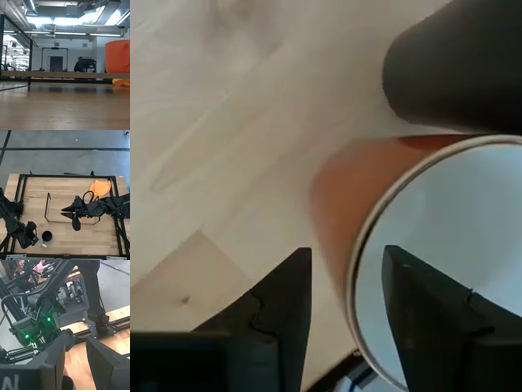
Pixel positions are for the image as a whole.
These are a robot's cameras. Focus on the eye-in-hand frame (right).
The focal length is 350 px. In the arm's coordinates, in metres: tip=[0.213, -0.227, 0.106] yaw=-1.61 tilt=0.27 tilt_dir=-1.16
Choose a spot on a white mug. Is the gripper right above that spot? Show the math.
White mug: pixel (489, 251)
Spot straight below the gripper: (276, 186)
Offset right in the picture ≈ 0.064 m
Offset up in the picture ≈ -0.006 m
Picture right, in the arm's axes = (cos(yaw), sin(yaw)) = (cos(-1.61), sin(-1.61)) = (-0.039, -0.999)
Picture up, in the arm's axes = (-sin(yaw), cos(yaw)) = (0.999, -0.039)
Move = offset right * picture right + offset up * picture up = 0.064 * (-0.039, -0.999) + (-0.006) * (0.999, -0.039) = (-0.008, -0.064) m
New position = tip + move = (0.213, -0.227) + (-0.008, -0.064) = (0.205, -0.291) m
Length of the move = sqrt((-0.008)^2 + (-0.064)^2) = 0.064 m
Lined up (within 0.02 m)? 0.064 >= 0.02, so no
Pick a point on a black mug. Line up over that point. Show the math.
Black mug: pixel (477, 65)
Spot straight below the gripper: (276, 186)
Offset right in the picture ≈ 0.068 m
Offset up in the picture ≈ 0.064 m
Picture right, in the arm's axes = (cos(yaw), sin(yaw)) = (cos(-1.61), sin(-1.61)) = (-0.039, -0.999)
Picture up, in the arm's axes = (-sin(yaw), cos(yaw)) = (0.999, -0.039)
Move = offset right * picture right + offset up * picture up = 0.068 * (-0.039, -0.999) + 0.064 * (0.999, -0.039) = (0.061, -0.070) m
New position = tip + move = (0.213, -0.227) + (0.061, -0.070) = (0.274, -0.297) m
Length of the move = sqrt(0.061^2 + (-0.070)^2) = 0.093 m
Lined up before the move (within 0.02 m)? 0.093 >= 0.02, so no
